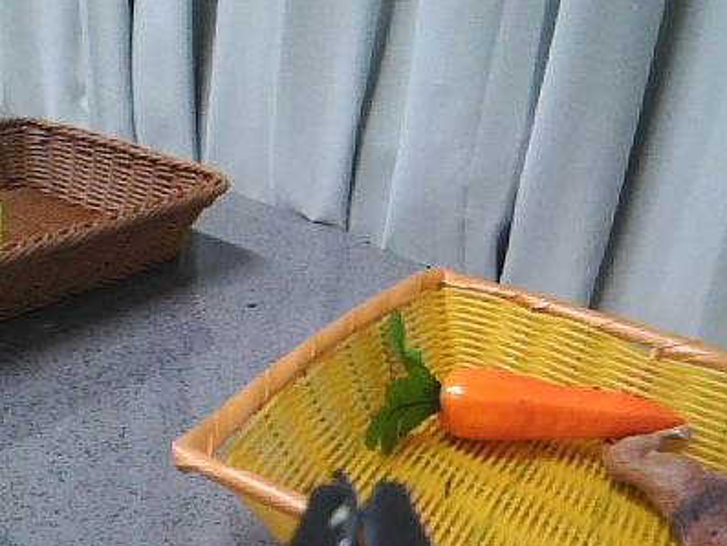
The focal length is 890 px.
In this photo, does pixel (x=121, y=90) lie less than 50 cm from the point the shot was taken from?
no
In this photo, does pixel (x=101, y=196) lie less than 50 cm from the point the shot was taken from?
no
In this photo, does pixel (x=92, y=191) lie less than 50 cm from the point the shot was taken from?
no
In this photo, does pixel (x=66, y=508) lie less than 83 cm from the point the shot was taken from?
yes
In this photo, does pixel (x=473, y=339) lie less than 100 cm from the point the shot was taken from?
yes
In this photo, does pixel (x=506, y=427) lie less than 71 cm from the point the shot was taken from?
yes
